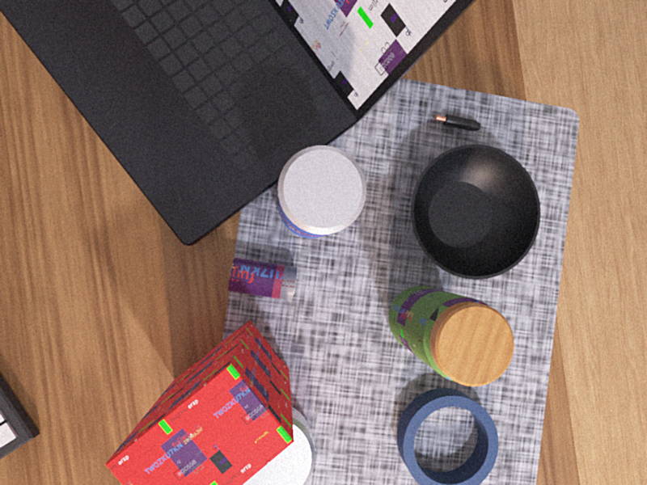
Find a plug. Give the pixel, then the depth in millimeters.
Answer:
(458, 122), 440 millimeters

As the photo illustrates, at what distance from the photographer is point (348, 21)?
36.8 cm

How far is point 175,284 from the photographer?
16.54 inches

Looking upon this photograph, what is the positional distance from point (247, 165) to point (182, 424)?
24.3 centimetres

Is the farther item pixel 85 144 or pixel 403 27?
pixel 85 144

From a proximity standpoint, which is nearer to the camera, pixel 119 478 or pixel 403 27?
pixel 119 478

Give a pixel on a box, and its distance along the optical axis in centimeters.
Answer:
(213, 419), 26.0 centimeters

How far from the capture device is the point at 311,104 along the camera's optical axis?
424 millimetres

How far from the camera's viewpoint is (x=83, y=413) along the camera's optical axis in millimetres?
410

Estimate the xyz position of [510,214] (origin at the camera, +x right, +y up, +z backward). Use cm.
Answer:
(19.2, 2.9, -43.9)

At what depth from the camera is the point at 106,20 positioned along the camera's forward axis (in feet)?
1.33

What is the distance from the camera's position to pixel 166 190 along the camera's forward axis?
1.341 ft

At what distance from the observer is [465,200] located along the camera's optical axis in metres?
0.45

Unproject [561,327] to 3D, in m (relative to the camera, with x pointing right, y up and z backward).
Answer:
(0.724, -0.259, -1.303)

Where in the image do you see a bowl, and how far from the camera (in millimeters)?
[475,212], 448 millimeters

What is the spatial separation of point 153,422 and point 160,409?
0.099 feet

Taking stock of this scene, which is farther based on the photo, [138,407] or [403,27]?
[138,407]

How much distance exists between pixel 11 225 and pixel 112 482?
0.26 meters

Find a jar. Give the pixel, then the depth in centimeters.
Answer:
[453, 334], 31.1 centimeters

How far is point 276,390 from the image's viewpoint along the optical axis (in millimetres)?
318

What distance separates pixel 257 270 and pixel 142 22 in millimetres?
262
